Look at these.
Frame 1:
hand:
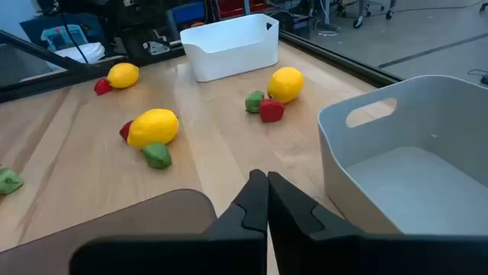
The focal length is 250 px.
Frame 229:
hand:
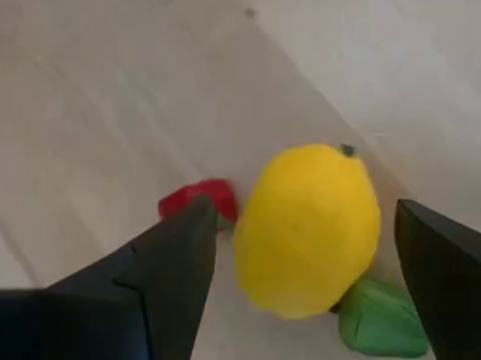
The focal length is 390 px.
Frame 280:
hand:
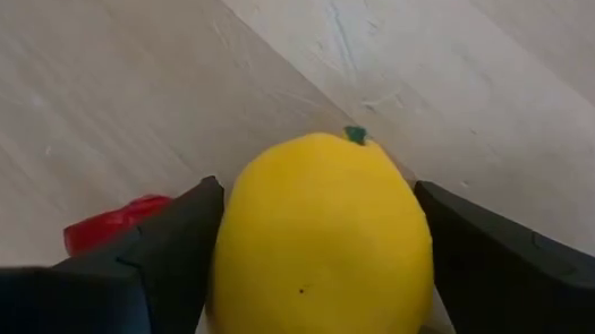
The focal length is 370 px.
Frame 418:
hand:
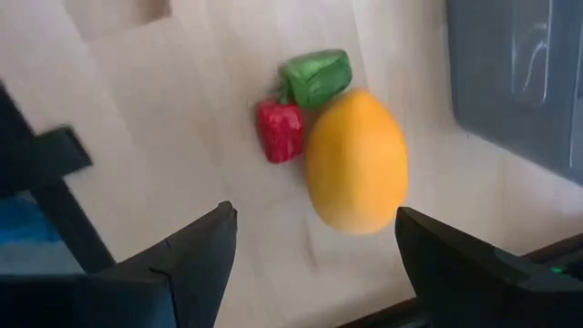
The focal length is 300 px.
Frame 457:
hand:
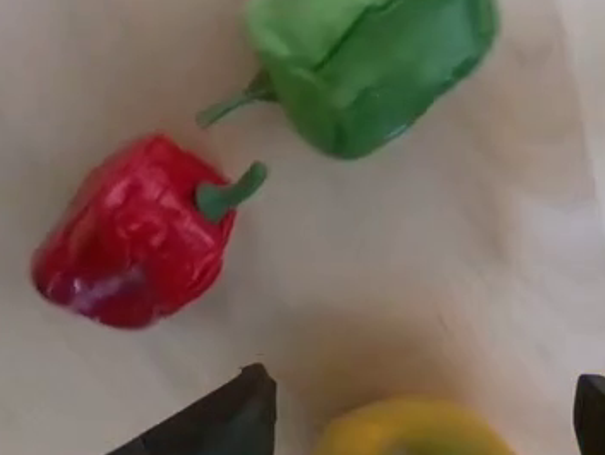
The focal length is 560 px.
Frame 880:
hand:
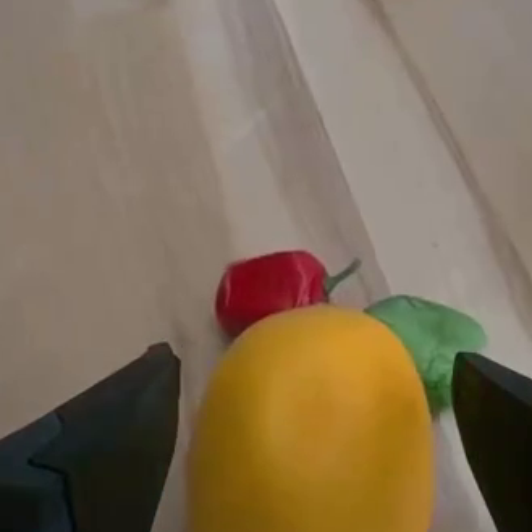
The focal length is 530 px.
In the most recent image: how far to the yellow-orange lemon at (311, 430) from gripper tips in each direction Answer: 0.4 centimeters left, 0.7 centimeters down and 1.2 centimeters back
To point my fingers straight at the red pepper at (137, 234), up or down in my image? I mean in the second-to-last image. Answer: Up
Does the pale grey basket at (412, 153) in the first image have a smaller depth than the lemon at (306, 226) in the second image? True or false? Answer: False
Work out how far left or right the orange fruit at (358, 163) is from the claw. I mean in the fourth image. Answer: 1.7 centimeters right
